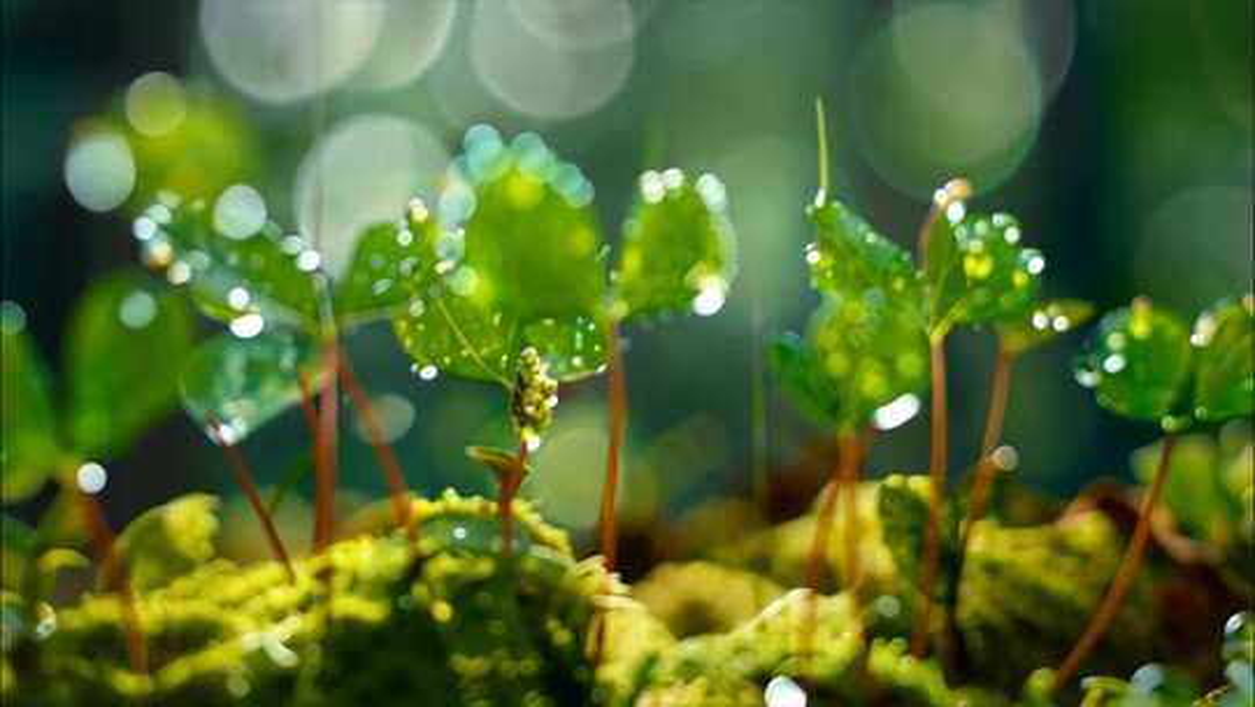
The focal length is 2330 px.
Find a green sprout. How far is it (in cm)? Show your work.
Location: (854, 352)
Endpoints: (821, 105), (849, 584)
Apparent size = sqrt((849 - 821)**2 + (584 - 105)**2) = 480 px
True size ~ 3.9 cm
Depth = focal length * true size / apparent size = 2330 * 3.9 / 480 = 18.9 cm
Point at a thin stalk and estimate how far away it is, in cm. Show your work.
Location: (979, 489)
Endpoints: (956, 659), (1000, 340)
Apparent size = sqrt((1000 - 956)**2 + (659 - 340)**2) = 322 px
True size ~ 3.1 cm
Depth = focal length * true size / apparent size = 2330 * 3.1 / 322 = 22.4 cm
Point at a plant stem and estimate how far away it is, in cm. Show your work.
Location: (935, 496)
Endpoints: (921, 656), (944, 338)
Apparent size = sqrt((944 - 921)**2 + (656 - 338)**2) = 319 px
True size ~ 2.8 cm
Depth = focal length * true size / apparent size = 2330 * 2.8 / 319 = 20.5 cm
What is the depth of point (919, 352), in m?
0.19
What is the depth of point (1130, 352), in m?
0.20
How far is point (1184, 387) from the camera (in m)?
0.19
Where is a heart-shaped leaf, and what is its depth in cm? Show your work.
Location: (528, 229)
Endpoints: (479, 126), (570, 312)
Apparent size = sqrt((570 - 479)**2 + (312 - 126)**2) = 207 px
True size ~ 1.6 cm
Depth = focal length * true size / apparent size = 2330 * 1.6 / 207 = 18.0 cm
